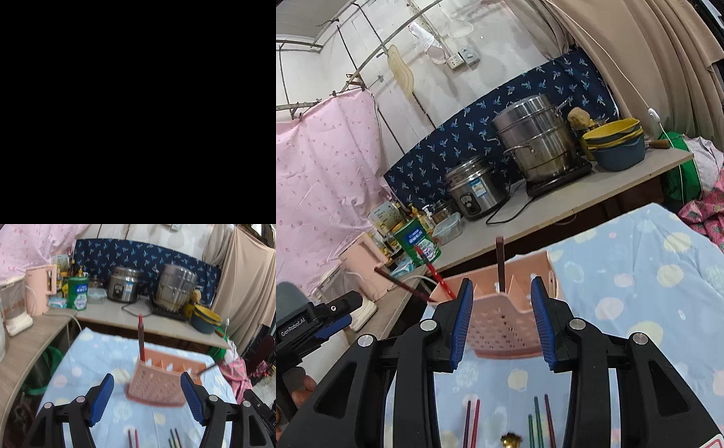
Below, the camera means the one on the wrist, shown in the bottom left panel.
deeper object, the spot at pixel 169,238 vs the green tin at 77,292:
the spot at pixel 169,238
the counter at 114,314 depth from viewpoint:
707 mm
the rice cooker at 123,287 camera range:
804 mm
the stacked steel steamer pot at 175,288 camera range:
727 mm
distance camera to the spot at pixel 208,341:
715 mm
